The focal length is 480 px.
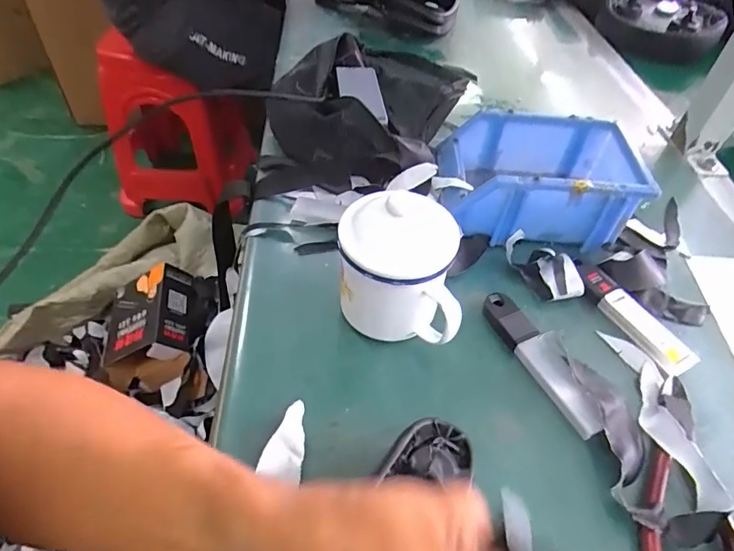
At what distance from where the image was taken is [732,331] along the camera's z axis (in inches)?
16.18

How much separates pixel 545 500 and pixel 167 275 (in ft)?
2.044

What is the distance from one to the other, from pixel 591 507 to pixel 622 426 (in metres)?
0.060

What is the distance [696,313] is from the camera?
1.387ft

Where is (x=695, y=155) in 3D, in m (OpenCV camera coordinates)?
(0.406, -0.148, 0.598)

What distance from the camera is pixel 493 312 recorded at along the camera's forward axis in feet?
1.310

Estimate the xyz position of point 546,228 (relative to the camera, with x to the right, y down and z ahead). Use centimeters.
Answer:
(16.9, -4.5, 45.6)

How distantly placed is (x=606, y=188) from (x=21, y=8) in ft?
6.697

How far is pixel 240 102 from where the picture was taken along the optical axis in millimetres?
1469

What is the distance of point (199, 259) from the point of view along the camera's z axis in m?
0.858

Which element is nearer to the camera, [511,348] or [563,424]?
[563,424]

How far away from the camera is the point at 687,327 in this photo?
1.359 ft

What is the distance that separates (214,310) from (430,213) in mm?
558

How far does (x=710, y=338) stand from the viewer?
16.00 inches

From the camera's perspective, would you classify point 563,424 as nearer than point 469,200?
Yes

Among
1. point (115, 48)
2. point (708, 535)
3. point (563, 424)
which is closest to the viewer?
point (708, 535)

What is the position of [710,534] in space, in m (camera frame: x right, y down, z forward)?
(0.205, 0.155, 0.289)

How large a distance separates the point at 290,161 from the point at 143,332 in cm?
36.6

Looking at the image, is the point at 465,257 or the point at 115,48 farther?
the point at 115,48

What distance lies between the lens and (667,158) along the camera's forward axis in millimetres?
636

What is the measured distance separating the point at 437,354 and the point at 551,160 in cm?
28.1

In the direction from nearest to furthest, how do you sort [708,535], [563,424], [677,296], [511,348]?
[708,535], [563,424], [511,348], [677,296]

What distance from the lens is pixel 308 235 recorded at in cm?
45.6
